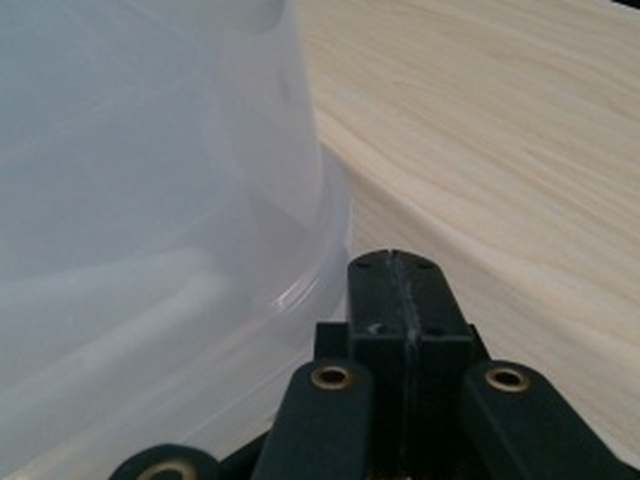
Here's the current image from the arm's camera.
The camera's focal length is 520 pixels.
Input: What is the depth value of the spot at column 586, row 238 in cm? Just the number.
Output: 22.9
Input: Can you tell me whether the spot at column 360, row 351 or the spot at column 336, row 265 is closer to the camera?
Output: spot at column 360, row 351
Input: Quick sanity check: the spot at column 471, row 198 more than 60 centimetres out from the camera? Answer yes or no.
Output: no
